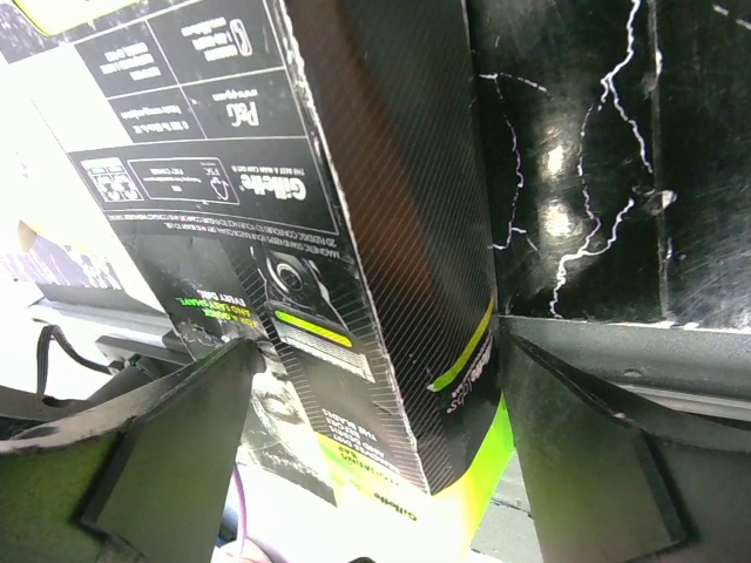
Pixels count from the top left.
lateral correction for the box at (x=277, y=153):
left
